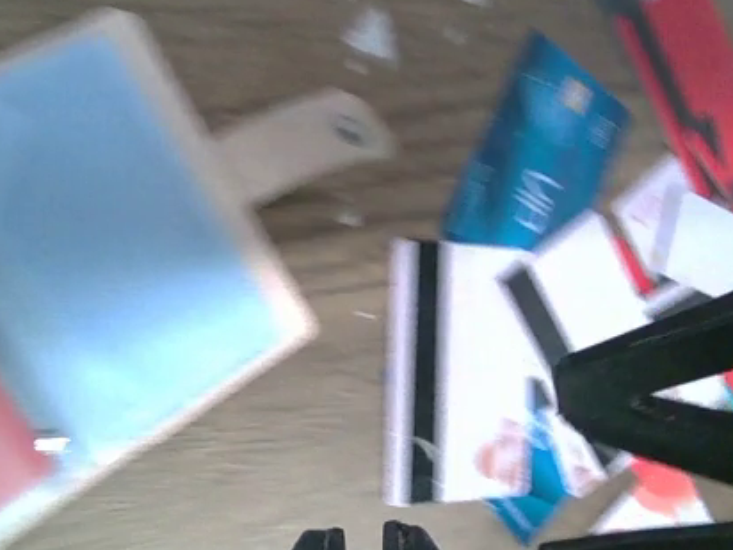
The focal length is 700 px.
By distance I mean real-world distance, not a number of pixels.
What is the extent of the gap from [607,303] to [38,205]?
0.194 metres

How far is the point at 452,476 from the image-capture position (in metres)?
0.229

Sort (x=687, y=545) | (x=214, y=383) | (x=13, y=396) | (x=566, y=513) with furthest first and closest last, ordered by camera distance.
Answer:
(x=566, y=513)
(x=214, y=383)
(x=13, y=396)
(x=687, y=545)

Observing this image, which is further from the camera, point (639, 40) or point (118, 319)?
point (639, 40)

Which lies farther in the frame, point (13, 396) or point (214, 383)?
point (214, 383)

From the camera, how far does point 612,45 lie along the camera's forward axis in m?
0.268

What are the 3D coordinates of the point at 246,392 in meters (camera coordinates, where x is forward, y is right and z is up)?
(0.202, -0.035, -0.034)

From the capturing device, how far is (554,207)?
9.92 inches

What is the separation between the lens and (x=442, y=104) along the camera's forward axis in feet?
0.769

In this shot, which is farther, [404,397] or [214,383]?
[404,397]

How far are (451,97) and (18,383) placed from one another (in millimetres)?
158

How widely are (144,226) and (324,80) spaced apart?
72mm

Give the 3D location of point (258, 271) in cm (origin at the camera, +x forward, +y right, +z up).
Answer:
(20.0, -3.1, 0.1)

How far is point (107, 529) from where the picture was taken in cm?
18.4

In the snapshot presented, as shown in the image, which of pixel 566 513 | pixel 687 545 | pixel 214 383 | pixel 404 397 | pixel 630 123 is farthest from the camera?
pixel 630 123

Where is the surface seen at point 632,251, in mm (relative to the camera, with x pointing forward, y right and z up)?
(266, 101, 9)

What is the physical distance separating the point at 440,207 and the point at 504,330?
4.8 centimetres

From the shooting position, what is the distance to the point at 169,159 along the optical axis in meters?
0.192

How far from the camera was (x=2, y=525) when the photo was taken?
0.168 m

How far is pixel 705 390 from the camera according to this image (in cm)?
28.0

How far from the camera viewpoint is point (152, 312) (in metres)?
0.186

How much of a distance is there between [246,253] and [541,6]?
5.63 inches

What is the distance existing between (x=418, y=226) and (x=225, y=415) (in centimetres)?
8.6
